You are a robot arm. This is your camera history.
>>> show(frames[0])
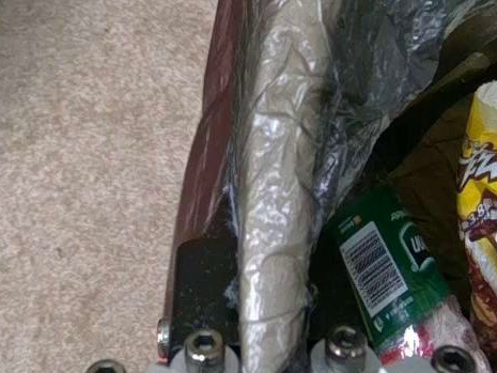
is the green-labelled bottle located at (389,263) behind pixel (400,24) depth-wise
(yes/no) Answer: yes
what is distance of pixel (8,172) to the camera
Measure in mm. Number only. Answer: 481
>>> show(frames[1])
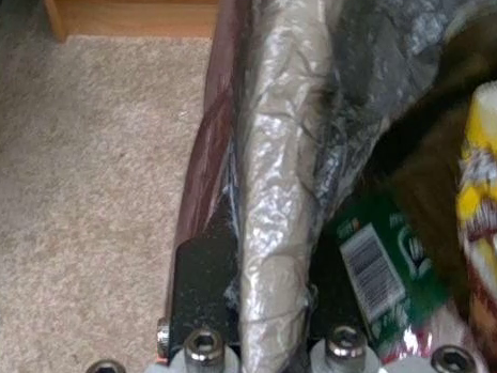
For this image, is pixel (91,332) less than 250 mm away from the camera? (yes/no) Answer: no
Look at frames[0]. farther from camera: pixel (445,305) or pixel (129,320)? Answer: pixel (129,320)
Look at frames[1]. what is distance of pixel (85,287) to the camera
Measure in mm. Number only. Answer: 537
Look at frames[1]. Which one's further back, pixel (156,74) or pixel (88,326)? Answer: pixel (156,74)
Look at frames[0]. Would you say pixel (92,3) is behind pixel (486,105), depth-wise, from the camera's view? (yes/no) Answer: yes
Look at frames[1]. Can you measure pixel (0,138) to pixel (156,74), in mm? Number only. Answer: 211
